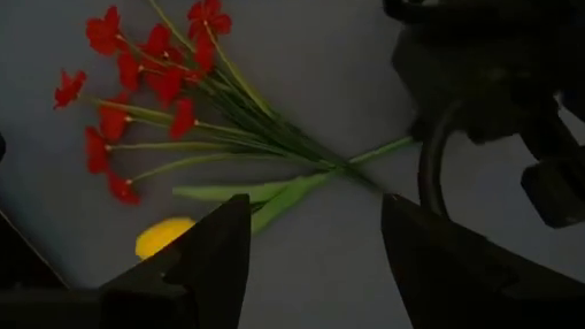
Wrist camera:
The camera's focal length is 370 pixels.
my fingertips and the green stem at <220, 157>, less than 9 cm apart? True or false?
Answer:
false
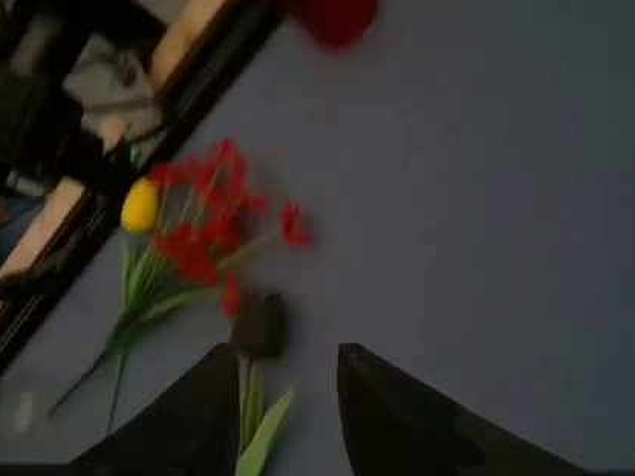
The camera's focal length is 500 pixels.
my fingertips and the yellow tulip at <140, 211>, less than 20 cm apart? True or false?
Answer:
false
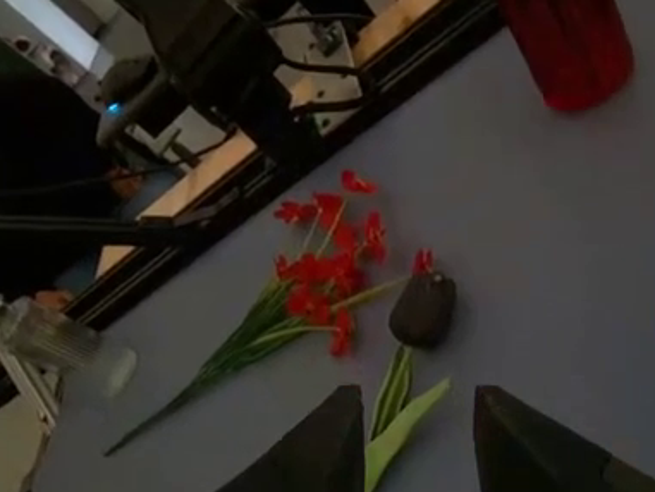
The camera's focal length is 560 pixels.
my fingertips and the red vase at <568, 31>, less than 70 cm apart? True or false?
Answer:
true
